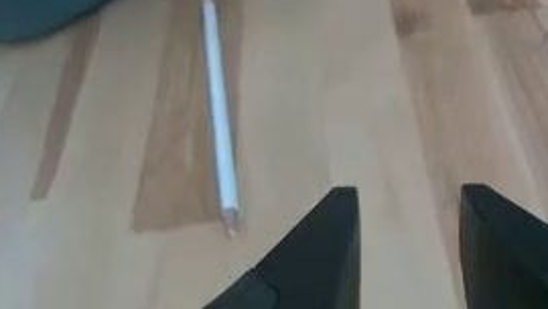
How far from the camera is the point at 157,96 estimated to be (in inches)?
14.21

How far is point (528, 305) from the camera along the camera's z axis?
7.4cm

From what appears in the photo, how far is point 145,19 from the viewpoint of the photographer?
411 mm

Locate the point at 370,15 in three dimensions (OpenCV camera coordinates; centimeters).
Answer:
(5.6, -8.1, 37.5)

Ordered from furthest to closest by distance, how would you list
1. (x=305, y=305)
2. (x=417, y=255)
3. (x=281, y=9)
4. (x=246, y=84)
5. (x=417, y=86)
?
1. (x=281, y=9)
2. (x=246, y=84)
3. (x=417, y=86)
4. (x=417, y=255)
5. (x=305, y=305)

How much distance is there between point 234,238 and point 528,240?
8.50 inches

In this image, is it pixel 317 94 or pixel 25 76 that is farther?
pixel 25 76

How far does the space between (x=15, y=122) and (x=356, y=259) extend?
31.8 centimetres

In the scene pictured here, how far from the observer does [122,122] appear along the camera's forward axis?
0.353 m

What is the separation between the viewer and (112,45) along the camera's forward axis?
1.311 feet

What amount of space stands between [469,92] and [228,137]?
4.79 inches

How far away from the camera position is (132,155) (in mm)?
335

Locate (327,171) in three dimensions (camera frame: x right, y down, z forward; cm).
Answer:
(2.5, 0.7, 30.4)

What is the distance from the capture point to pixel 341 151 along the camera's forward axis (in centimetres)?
31.1

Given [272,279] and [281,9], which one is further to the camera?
[281,9]

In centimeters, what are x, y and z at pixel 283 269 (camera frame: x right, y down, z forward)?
(0.1, 1.3, 7.6)

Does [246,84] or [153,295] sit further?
[246,84]

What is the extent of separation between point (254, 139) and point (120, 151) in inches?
2.67

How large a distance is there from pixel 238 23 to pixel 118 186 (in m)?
0.125

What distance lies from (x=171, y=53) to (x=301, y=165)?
0.120 metres

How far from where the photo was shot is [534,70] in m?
0.320

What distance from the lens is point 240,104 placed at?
345 mm

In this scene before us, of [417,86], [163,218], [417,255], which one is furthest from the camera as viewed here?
[417,86]
